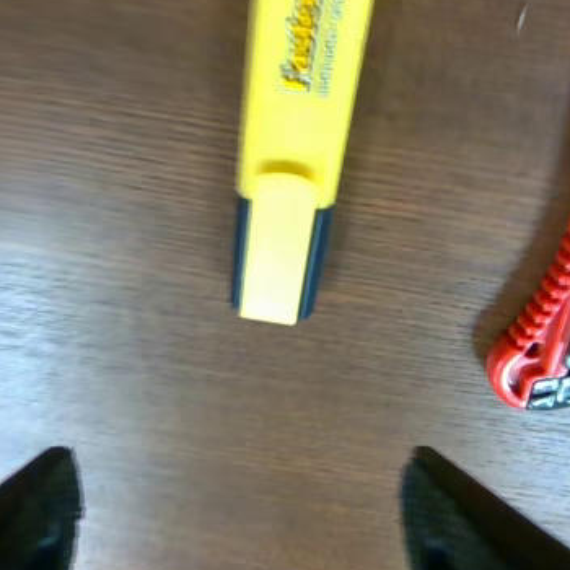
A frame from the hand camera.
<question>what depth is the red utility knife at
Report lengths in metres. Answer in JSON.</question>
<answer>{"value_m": 0.142}</answer>
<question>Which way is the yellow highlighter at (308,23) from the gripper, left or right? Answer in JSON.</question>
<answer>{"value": "right"}</answer>
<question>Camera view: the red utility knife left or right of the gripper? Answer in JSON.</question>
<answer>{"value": "right"}</answer>
